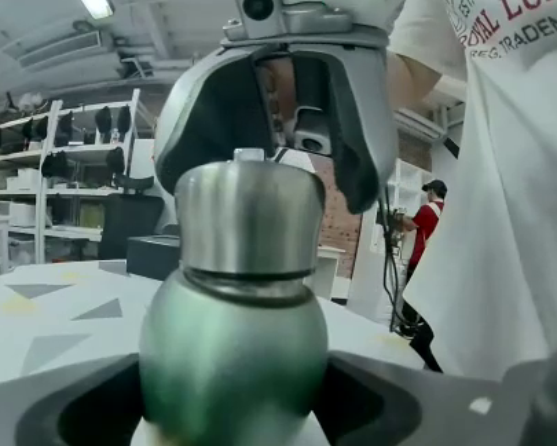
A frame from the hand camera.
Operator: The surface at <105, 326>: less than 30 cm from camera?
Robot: Yes
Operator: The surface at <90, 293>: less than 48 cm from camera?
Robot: Yes
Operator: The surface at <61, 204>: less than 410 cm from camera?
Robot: Yes
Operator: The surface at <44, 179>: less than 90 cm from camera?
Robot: No
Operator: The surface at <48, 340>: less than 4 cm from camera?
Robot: No
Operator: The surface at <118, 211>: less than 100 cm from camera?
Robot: No
